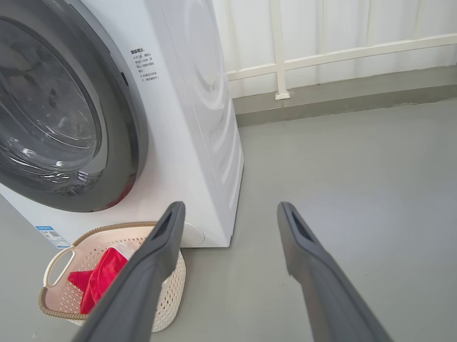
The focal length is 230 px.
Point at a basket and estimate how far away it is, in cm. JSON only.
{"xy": [59, 300], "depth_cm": 54.1}
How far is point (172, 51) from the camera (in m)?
0.384
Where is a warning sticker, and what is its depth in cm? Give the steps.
Position in the image: (46, 231)
Edge pixels: (42, 226), (65, 247)
Size in the image = √((65 - 42)² + (247 - 226)²) = 31 px
True size ≈ 10.2 cm
Depth = focal length × true size / size in the image = 230 × 10.2 / 31 = 75.7 cm
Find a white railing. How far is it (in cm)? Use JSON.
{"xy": [330, 57], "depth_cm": 116.6}
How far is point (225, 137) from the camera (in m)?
0.704
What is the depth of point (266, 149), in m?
1.070
